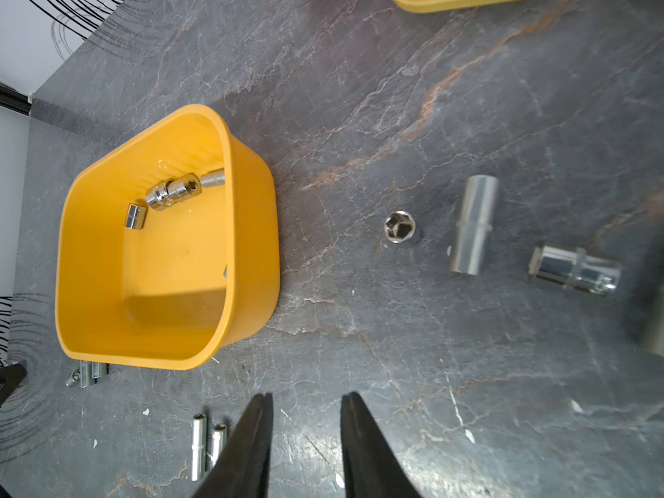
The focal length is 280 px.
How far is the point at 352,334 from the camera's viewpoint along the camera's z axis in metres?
0.187

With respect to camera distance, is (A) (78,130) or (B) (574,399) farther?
(A) (78,130)

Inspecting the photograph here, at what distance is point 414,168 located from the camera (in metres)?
0.180

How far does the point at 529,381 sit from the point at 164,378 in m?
0.297

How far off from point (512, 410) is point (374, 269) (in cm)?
9.6

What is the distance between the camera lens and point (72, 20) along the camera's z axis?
1.389 ft

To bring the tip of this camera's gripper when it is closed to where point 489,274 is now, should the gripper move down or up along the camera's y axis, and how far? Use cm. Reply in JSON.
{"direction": "up", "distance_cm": 3.8}

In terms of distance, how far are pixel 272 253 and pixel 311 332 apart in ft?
0.197

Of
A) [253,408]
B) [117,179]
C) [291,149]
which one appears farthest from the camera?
[117,179]

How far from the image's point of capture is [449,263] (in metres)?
0.167

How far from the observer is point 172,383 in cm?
25.9

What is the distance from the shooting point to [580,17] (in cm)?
15.2

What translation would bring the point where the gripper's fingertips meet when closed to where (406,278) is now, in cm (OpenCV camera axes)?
(5.4, -3.4, 8.1)

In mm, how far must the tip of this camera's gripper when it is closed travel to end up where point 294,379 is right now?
116

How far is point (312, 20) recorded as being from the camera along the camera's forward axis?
22.5 centimetres

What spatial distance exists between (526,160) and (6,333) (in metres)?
0.885

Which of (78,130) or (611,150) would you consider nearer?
(611,150)

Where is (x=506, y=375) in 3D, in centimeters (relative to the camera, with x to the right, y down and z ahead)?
(8.7, 6.0, 15.1)

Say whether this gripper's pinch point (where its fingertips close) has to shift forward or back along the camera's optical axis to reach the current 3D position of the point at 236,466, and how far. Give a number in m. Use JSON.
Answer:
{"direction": "back", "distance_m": 0.033}

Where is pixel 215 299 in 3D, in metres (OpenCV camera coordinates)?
(-0.105, 0.042, 0.239)

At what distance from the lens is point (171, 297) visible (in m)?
0.266

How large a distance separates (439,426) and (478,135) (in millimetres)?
153

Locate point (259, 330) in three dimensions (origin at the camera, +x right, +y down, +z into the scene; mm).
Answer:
(-59, 61, 219)

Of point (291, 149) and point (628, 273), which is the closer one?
point (628, 273)

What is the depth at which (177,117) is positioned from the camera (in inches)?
7.36

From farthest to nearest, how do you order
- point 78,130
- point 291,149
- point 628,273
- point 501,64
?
point 78,130 → point 291,149 → point 501,64 → point 628,273

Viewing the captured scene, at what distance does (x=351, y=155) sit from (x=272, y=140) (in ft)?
0.249
